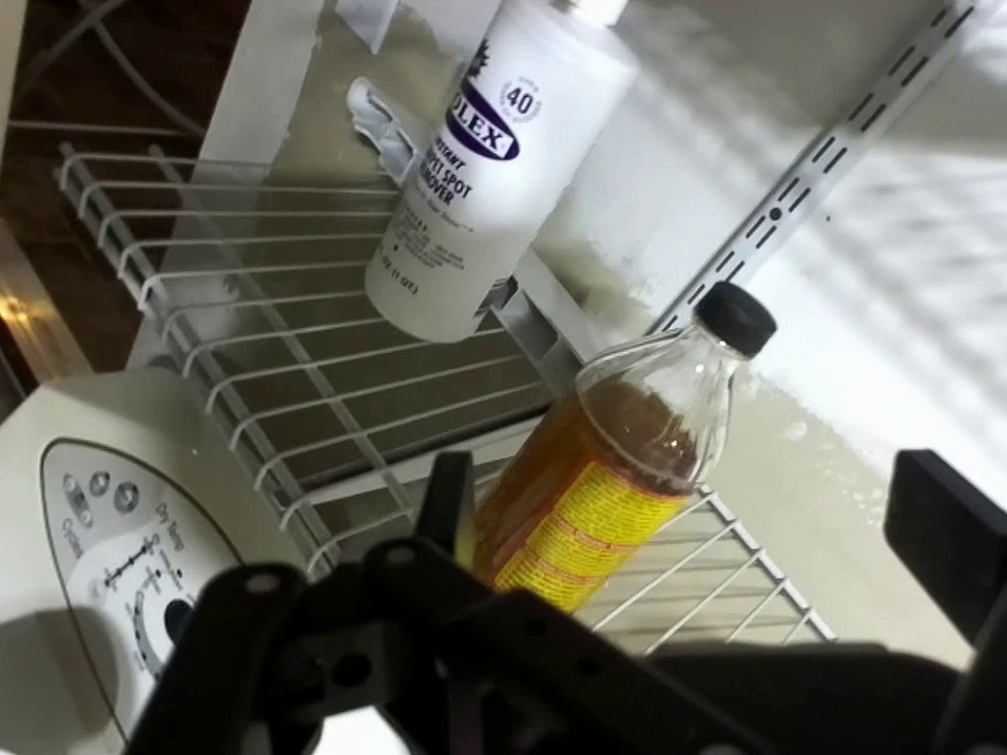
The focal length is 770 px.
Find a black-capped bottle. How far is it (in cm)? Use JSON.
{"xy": [611, 475], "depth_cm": 30.3}
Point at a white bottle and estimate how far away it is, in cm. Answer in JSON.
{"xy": [492, 186], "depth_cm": 41.3}
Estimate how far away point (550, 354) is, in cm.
52.2
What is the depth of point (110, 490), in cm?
54.3
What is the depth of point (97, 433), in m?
0.559
